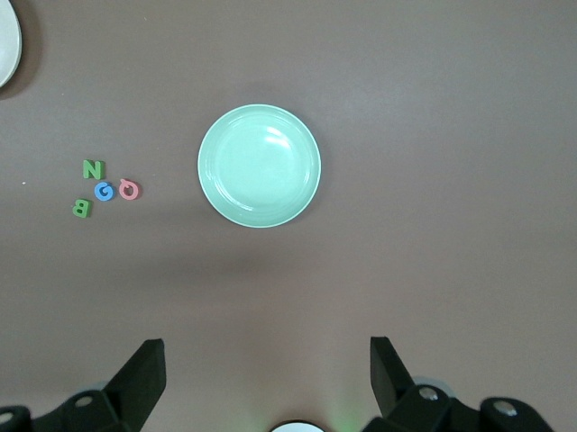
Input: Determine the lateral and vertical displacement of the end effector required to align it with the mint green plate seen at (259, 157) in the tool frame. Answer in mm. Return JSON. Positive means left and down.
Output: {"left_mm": 37, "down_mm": -110}
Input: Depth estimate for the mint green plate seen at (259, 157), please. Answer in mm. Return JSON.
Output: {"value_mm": 581}
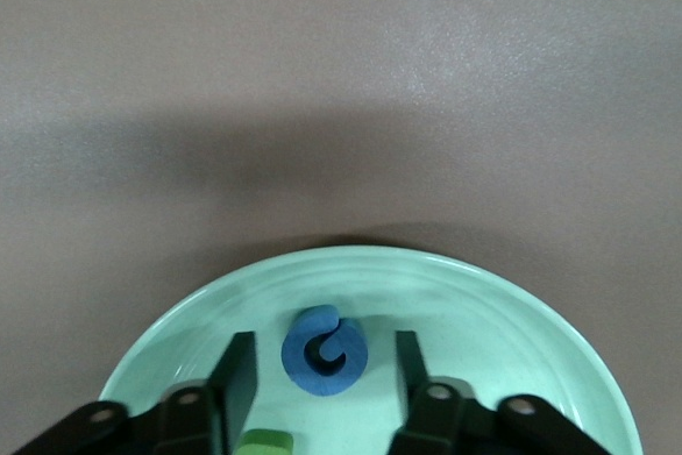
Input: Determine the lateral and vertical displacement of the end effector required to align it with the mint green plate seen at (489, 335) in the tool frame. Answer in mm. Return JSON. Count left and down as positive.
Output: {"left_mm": -61, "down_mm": -5}
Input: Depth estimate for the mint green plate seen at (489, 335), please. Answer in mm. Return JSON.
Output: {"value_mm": 167}
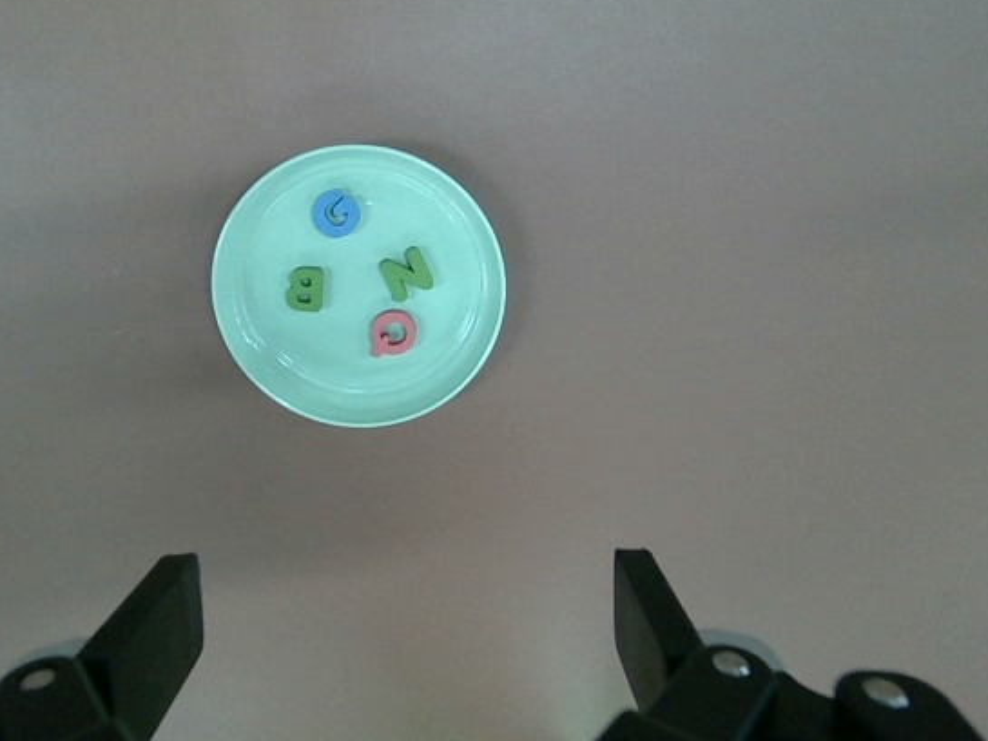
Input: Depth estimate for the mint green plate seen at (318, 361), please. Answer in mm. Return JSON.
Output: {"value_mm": 508}
